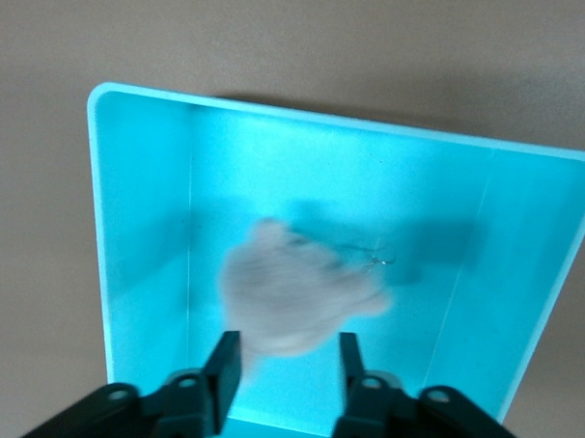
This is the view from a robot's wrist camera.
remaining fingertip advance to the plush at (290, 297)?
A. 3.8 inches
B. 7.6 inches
A. 3.8 inches
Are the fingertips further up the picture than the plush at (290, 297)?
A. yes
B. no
B. no
